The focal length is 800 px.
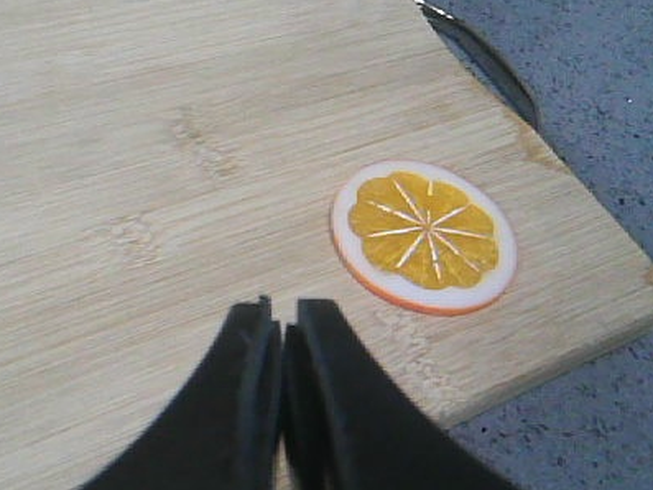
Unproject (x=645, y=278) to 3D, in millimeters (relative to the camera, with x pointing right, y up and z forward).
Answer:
(100, -10, 263)

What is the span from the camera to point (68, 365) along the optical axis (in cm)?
21.1

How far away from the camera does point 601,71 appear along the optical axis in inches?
13.76

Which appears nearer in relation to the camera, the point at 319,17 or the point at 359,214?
the point at 359,214

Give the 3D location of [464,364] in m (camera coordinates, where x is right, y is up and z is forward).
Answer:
(0.038, -0.033, 0.233)

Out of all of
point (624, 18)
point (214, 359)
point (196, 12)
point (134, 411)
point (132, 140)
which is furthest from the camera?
point (624, 18)

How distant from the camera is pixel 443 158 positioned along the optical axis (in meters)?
0.279

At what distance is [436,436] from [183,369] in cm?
14.1

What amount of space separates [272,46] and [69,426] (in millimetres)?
159

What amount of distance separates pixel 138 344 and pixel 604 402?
139 mm

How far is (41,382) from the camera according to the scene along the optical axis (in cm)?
20.7

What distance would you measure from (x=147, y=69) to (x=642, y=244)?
0.186m

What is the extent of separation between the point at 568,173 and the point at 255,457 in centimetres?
22.1

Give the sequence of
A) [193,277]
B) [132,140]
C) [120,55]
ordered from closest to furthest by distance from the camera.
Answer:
[193,277] < [132,140] < [120,55]

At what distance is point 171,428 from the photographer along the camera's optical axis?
3.34 inches

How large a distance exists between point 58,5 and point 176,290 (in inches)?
5.20

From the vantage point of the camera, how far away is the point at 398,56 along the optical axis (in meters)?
0.307

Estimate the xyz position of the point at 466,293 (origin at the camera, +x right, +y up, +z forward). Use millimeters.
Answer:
(41, -14, 243)

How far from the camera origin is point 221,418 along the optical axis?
0.087 meters

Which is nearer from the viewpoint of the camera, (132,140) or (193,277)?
(193,277)

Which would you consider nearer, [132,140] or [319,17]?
[132,140]

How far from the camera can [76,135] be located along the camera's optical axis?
10.07 inches

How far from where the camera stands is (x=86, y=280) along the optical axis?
8.90 inches
